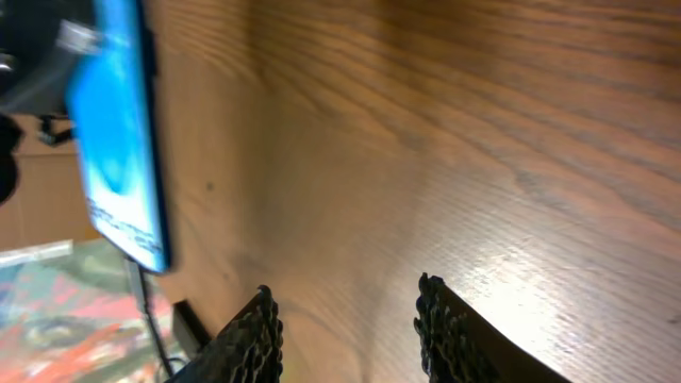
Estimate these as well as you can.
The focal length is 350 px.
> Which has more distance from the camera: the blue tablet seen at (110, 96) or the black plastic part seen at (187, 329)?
I think the black plastic part.
